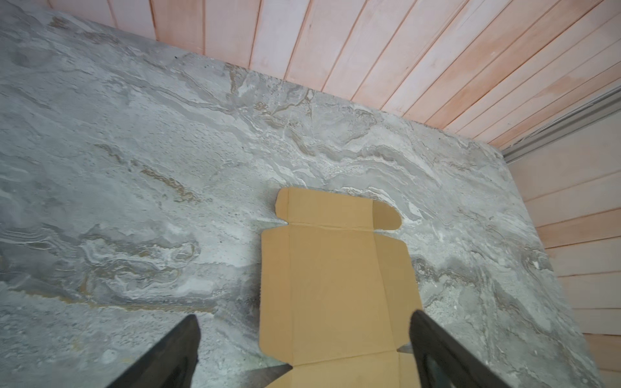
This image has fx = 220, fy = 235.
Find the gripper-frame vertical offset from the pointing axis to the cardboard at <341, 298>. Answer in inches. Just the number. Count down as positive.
+5.9
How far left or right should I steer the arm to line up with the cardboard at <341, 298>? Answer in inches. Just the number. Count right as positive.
+1.9
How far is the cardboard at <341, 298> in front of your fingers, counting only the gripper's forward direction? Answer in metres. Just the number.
0.136
